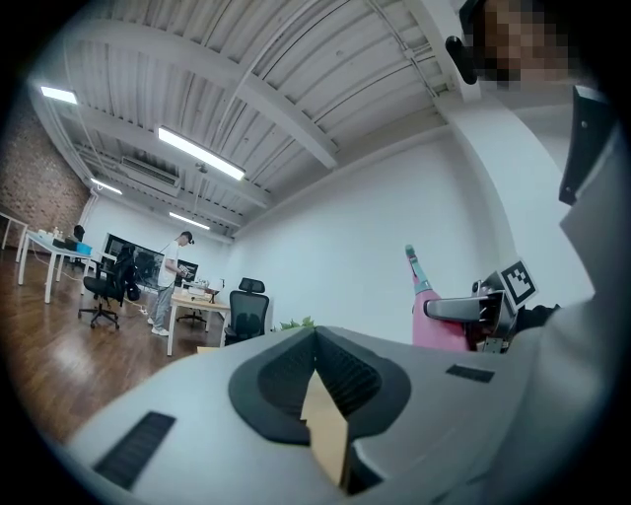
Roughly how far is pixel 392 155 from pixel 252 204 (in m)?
5.38

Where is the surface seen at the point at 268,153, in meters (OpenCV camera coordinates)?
(-1.160, -2.440, 3.182)

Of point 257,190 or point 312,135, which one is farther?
point 257,190

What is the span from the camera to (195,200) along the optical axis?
5.23 metres

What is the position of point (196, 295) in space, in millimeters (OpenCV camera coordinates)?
(-2888, 1045, 2979)

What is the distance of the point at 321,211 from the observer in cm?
299.0

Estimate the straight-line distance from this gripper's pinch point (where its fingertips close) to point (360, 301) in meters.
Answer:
1.97

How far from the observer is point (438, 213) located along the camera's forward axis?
146.0cm

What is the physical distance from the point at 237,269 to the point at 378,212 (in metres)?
5.80

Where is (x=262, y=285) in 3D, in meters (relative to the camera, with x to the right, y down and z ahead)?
(-1.081, 0.676, 2.901)

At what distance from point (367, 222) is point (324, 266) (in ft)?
3.28

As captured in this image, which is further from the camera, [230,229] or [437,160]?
[230,229]

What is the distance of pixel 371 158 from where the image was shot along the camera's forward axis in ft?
7.57

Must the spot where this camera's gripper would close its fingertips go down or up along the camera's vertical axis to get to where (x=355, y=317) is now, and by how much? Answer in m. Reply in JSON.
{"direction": "down", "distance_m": 0.815}

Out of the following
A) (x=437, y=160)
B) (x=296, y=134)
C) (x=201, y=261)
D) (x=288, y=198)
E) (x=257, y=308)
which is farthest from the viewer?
(x=201, y=261)

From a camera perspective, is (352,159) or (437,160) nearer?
(437,160)

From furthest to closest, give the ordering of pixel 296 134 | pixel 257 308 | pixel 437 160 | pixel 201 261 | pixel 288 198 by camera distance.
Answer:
pixel 201 261 > pixel 288 198 > pixel 257 308 > pixel 296 134 > pixel 437 160

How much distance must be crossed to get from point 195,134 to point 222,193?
2.81 m

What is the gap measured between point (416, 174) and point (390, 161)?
0.58 meters

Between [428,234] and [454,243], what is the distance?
0.31 metres

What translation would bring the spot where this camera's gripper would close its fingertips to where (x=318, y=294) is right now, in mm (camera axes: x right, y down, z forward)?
(43, 648, 2317)

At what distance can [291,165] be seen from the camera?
3520mm

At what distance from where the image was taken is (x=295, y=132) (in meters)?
2.14

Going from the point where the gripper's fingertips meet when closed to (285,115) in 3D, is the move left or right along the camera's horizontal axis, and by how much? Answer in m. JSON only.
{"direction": "left", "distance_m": 0.491}

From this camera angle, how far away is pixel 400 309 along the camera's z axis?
152.0cm

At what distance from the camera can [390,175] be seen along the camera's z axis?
2058 millimetres

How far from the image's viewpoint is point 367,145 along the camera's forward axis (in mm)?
2333
